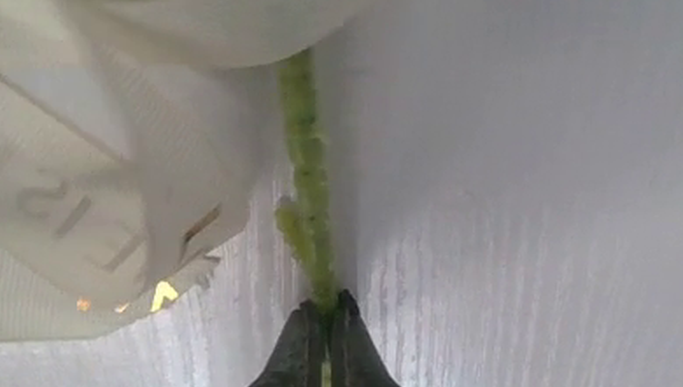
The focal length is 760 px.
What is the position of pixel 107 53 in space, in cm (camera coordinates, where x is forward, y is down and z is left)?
(10.3, -1.9, 3.2)

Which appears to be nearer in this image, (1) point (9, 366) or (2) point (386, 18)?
(2) point (386, 18)

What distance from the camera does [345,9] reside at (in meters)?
0.107

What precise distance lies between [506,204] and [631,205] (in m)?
0.023

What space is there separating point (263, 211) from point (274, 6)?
0.139ft

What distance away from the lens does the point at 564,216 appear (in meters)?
0.138

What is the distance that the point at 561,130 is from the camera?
5.03 inches

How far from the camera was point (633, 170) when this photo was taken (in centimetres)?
13.3

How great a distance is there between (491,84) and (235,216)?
0.048 m

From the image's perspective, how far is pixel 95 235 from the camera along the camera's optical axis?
0.121m

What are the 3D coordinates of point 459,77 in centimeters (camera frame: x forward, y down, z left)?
(12.2, -1.8, -1.9)

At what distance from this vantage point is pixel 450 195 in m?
0.134

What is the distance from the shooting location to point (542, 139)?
0.421 feet

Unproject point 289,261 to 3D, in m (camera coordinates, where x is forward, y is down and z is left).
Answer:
(0.139, 0.013, 0.010)

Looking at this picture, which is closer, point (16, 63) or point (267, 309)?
point (16, 63)

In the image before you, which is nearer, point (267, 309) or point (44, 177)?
point (44, 177)

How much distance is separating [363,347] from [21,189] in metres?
0.060

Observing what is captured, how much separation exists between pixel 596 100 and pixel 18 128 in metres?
0.092

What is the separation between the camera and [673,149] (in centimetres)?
13.1

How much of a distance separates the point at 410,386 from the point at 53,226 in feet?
0.270

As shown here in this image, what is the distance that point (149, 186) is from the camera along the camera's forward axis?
118 mm
